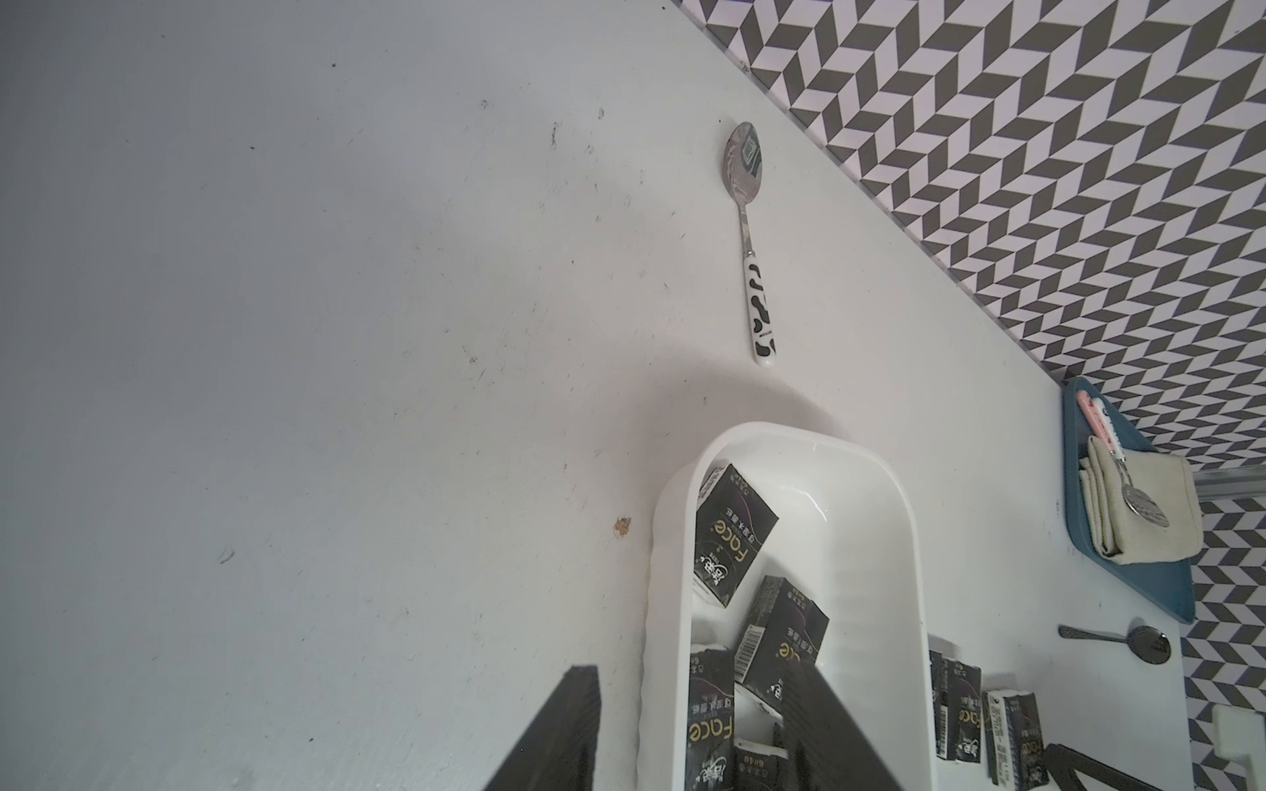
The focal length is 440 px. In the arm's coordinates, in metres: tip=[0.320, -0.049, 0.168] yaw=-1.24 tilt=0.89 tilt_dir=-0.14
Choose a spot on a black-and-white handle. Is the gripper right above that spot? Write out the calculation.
Black-and-white handle: pixel (758, 303)
Spot straight below the gripper: (505, 598)
Gap right in the picture ≈ 0.170 m
Gap up in the picture ≈ 0.194 m
Picture right, in the arm's axes = (cos(yaw), sin(yaw)) = (cos(-1.24), sin(-1.24)) = (0.325, -0.946)
Picture up, in the arm's axes = (-sin(yaw), cos(yaw)) = (0.946, 0.325)
Move = gap right × picture right + gap up × picture up = 0.170 × (0.325, -0.946) + 0.194 × (0.946, 0.325) = (0.239, -0.098) m
New position = tip + move = (0.320, -0.049) + (0.239, -0.098) = (0.559, -0.147) m
Length of the move = √(0.239² + (-0.098)²) = 0.258 m
Lined up (within 0.02 m)? 0.258 ≥ 0.02, so no
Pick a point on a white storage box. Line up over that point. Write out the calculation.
White storage box: pixel (841, 542)
Spot straight below the gripper: (505, 598)
Gap right in the picture ≈ 0.225 m
Gap up in the picture ≈ 0.027 m
Picture right, in the arm's axes = (cos(yaw), sin(yaw)) = (cos(-1.24), sin(-1.24)) = (0.325, -0.946)
Picture up, in the arm's axes = (-sin(yaw), cos(yaw)) = (0.946, 0.325)
Move = gap right × picture right + gap up × picture up = 0.225 × (0.325, -0.946) + 0.027 × (0.946, 0.325) = (0.099, -0.204) m
New position = tip + move = (0.320, -0.049) + (0.099, -0.204) = (0.419, -0.253) m
Length of the move = √(0.099² + (-0.204)²) = 0.227 m
Lined up already (within 0.02 m)? 0.227 ≥ 0.02, so no
